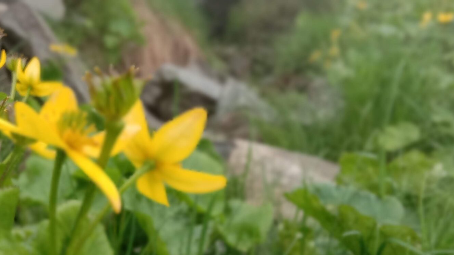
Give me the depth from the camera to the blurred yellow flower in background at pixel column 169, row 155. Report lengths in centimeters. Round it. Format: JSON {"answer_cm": 21}
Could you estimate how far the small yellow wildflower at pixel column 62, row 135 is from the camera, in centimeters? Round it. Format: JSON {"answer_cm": 20}
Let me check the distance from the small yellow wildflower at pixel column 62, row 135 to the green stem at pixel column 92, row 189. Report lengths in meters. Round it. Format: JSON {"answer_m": 0.02}
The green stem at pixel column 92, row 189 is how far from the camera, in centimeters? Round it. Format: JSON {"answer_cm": 21}
